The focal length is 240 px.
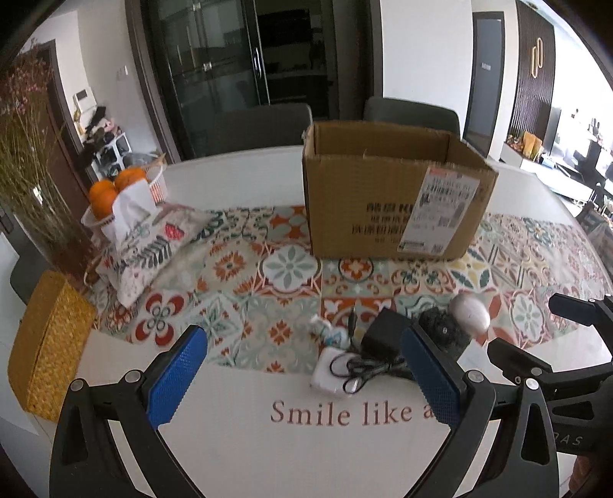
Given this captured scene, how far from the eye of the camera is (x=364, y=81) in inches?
46.35

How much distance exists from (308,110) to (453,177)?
54.7cm

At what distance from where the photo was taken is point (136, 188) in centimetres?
29.5

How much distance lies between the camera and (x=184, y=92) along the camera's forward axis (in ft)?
3.874

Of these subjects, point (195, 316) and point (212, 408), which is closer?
point (212, 408)

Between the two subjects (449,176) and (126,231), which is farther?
(126,231)

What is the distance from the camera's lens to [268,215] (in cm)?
41.4

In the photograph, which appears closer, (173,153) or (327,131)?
(327,131)

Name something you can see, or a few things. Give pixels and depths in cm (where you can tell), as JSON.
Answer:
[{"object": "white charger", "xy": [331, 374], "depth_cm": 20.4}, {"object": "small bottle", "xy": [326, 331], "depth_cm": 24.0}, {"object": "yellow woven box", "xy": [46, 349]}, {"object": "open cardboard box", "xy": [391, 199], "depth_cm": 24.1}, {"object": "silver mouse", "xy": [469, 312], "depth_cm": 22.4}, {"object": "floral tissue pouch", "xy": [153, 245], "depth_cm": 32.1}]

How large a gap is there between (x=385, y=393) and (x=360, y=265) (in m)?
0.174

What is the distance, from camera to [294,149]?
609mm

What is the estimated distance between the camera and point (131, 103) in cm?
107.6

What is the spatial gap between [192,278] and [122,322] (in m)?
0.149

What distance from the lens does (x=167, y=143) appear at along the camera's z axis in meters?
1.393

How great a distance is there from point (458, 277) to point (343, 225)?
19.0 centimetres

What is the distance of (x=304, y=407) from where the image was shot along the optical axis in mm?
209

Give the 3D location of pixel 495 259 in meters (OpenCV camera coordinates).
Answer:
(0.323, -0.002, 0.300)

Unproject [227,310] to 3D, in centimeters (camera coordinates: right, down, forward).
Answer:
(-10.1, 6.6, 29.4)
